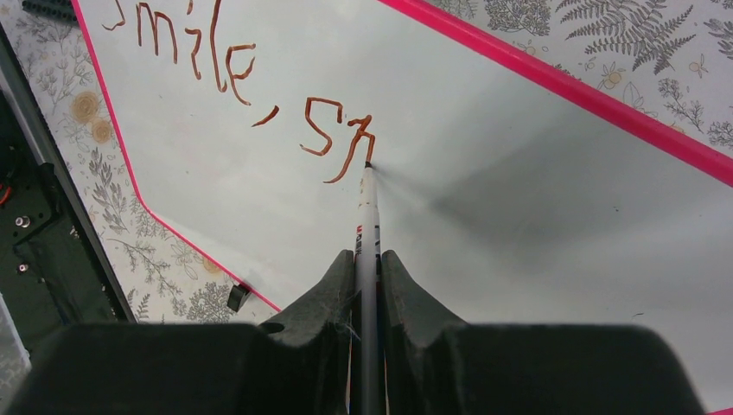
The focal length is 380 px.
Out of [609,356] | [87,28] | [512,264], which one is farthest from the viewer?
[87,28]

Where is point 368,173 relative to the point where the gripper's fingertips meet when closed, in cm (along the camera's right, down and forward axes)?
(0.0, -3.7, 3.1)

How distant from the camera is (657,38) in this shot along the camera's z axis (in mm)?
345

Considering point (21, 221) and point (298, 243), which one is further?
point (21, 221)

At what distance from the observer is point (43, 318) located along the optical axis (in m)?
0.426

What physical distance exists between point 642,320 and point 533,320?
4.7cm

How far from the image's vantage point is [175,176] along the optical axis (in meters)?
0.304

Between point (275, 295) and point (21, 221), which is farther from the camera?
point (21, 221)

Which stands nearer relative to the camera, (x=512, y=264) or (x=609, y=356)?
(x=609, y=356)

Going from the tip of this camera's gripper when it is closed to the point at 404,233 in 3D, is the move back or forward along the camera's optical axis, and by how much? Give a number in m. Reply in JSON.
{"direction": "forward", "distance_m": 0.054}

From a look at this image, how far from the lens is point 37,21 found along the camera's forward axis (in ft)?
1.547

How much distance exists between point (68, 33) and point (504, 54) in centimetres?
56.6

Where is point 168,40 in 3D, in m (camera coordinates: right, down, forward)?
(-0.113, -0.096, 0.207)

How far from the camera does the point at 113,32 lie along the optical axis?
0.748ft

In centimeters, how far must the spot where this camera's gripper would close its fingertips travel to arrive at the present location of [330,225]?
8.8

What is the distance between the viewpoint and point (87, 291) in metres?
0.423

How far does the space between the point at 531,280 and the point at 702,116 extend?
0.298 meters

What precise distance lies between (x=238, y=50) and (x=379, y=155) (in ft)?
0.292

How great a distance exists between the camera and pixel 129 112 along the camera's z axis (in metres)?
0.278

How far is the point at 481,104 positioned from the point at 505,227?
0.057m

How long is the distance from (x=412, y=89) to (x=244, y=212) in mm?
179

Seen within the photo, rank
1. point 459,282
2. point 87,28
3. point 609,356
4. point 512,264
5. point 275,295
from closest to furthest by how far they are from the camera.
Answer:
1. point 609,356
2. point 512,264
3. point 459,282
4. point 87,28
5. point 275,295

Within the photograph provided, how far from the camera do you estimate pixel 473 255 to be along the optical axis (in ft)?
0.610

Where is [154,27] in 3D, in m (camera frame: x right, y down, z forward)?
(-0.121, -0.103, 0.207)

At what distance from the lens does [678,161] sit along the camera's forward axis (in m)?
0.115

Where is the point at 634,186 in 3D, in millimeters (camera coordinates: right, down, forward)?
(91, -9, 127)

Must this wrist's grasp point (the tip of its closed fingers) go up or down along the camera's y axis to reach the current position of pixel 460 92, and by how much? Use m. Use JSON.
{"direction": "up", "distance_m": 0.063}
